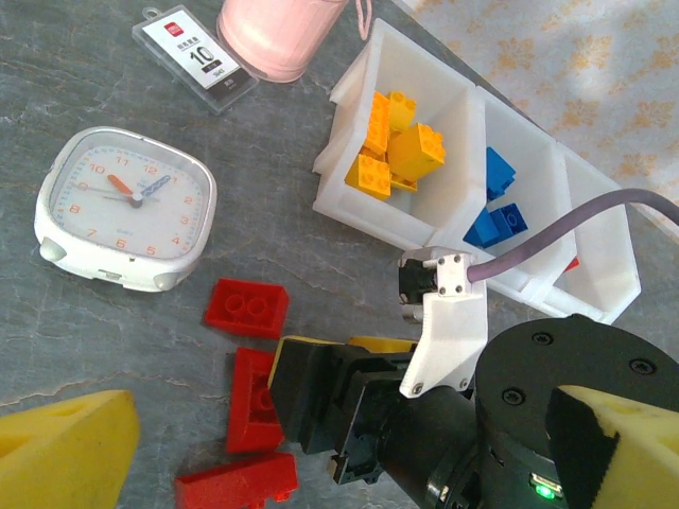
How far is the clock at (125, 208) from the surface at (185, 142)?
a) 0.094 m b) 0.059 m
Answer:
a) 0.094 m
From this vantage point, how far off is the red bricks at (245, 308)?
a) 0.158 m b) 0.278 m
Answer:
b) 0.278 m
Distance from camera to the clock at (125, 208): does it exceed 0.1 m?
a) Yes b) No
Answer:
a) Yes
Estimate how far from the lens the tray at (340, 179) is.
a) 0.318 m b) 0.186 m
Answer:
a) 0.318 m
What's the camera depth reading for the surface at (301, 137)?
a) 0.669 m b) 0.216 m c) 0.380 m d) 0.122 m
Answer:
c) 0.380 m
